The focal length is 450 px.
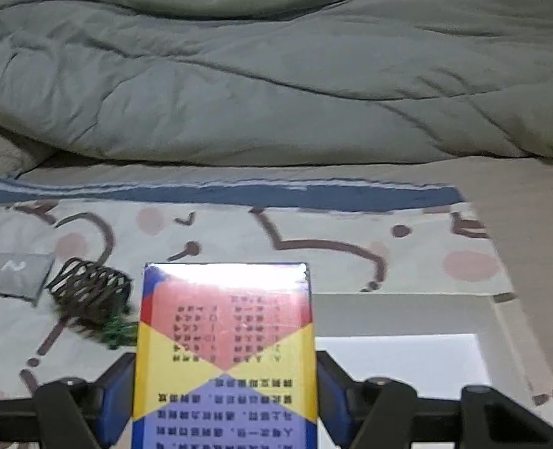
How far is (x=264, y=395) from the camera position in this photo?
0.392 ft

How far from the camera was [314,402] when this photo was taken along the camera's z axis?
11.9 centimetres

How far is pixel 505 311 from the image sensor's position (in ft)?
1.334

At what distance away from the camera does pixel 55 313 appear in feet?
1.418

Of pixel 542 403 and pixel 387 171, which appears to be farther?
pixel 387 171

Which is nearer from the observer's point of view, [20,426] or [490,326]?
[20,426]

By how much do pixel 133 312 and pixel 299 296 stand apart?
1.110ft

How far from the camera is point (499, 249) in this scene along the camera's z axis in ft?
1.741

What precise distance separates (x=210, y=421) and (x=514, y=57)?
85.0cm

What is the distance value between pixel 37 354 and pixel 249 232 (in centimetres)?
26.7

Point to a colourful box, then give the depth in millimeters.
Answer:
(224, 375), 122 millimeters

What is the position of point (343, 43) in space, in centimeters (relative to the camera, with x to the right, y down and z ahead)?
(12.0, -31.2, 73.7)

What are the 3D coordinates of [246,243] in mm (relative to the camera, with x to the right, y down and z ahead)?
(-34, 21, 508)

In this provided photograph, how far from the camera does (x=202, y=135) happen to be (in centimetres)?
68.2

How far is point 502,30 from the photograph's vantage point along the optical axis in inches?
32.66

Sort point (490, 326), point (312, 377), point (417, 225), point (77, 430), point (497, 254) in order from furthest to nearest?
point (417, 225), point (497, 254), point (490, 326), point (312, 377), point (77, 430)

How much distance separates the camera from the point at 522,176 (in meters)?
0.684

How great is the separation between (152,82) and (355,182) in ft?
1.218
